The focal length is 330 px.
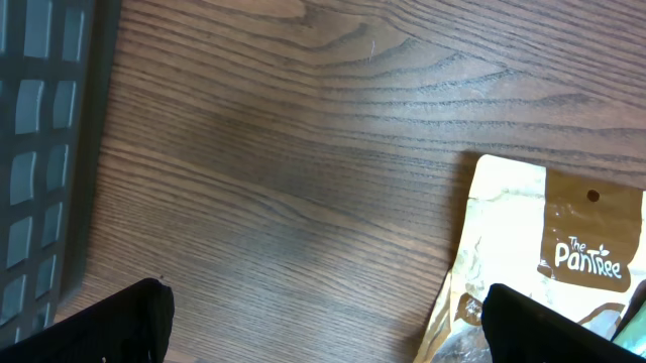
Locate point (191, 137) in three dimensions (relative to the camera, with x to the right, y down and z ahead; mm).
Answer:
(-94, -31, 229)

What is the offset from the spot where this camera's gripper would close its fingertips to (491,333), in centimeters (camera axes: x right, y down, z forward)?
(4.8, 0.9, -0.4)

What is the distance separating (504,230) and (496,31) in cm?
12.2

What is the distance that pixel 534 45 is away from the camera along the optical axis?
0.662 ft

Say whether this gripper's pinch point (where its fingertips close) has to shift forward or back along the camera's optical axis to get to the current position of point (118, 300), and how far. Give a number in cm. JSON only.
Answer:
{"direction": "back", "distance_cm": 1.9}

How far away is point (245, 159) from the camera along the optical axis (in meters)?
0.23

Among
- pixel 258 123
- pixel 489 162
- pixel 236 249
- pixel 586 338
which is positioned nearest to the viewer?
pixel 586 338

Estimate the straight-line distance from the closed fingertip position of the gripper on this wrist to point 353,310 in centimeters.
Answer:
17.2

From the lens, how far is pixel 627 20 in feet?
0.64

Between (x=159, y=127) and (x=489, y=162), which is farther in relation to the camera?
(x=159, y=127)

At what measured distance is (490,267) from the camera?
0.678 ft

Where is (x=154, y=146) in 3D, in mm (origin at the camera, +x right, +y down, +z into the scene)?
(-121, -25, 232)

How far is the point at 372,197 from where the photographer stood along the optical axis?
0.23m

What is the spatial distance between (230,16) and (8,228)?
16.8cm

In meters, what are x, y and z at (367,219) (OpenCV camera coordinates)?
(0.031, 0.026, 0.235)

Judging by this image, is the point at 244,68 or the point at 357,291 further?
the point at 357,291

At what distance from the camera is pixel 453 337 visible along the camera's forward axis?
9.07 inches

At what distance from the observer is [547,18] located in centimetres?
19.8

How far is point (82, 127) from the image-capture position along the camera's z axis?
20.9 cm

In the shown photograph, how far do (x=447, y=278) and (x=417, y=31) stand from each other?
17.2 cm

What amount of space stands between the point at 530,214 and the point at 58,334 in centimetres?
21.8

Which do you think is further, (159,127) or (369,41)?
(159,127)

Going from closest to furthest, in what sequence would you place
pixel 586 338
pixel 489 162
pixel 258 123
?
pixel 586 338
pixel 489 162
pixel 258 123

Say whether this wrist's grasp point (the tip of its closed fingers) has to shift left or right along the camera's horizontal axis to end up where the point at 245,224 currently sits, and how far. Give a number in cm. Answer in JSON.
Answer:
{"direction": "left", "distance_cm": 5.7}

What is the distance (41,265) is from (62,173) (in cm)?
5.8

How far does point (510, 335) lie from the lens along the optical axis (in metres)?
0.08

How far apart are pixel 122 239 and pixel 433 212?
0.771 ft
